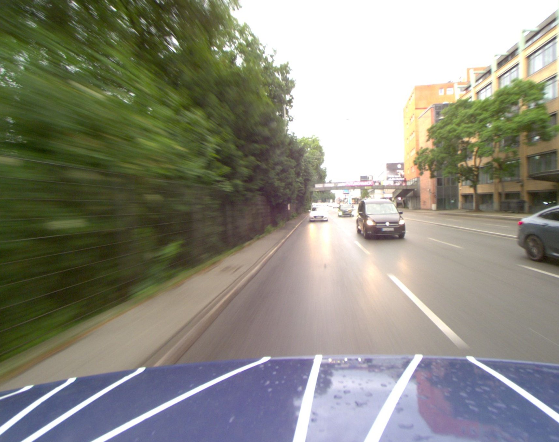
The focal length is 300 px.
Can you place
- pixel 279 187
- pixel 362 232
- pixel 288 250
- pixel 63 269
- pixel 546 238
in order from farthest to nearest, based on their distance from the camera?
pixel 279 187, pixel 362 232, pixel 288 250, pixel 546 238, pixel 63 269

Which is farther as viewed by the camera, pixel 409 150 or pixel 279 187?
pixel 409 150

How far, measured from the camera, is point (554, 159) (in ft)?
90.8

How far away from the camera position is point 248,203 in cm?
1173

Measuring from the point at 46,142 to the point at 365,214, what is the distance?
12014 mm

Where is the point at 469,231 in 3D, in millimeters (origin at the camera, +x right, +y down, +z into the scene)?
(10000, 560, 14270)

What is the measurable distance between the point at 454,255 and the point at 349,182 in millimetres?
53429

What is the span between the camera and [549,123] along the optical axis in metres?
23.5

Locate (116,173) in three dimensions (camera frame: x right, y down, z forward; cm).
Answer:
(-245, -74, 493)

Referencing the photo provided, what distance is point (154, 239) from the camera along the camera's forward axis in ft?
25.4

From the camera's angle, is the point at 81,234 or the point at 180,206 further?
the point at 180,206

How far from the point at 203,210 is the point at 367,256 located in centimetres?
507

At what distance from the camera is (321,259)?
29.5 feet

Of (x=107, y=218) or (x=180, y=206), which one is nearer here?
(x=107, y=218)

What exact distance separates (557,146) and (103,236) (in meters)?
39.7

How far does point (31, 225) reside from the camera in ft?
14.3

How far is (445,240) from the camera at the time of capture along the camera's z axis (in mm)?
11802

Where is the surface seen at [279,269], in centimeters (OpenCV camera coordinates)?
(8, 128, 799)

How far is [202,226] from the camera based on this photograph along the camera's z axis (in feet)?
28.0

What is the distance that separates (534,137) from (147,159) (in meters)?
42.8

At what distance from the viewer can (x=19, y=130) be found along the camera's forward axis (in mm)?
3739

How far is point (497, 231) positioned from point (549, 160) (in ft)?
108

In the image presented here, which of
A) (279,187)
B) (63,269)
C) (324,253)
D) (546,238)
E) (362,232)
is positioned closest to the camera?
(63,269)
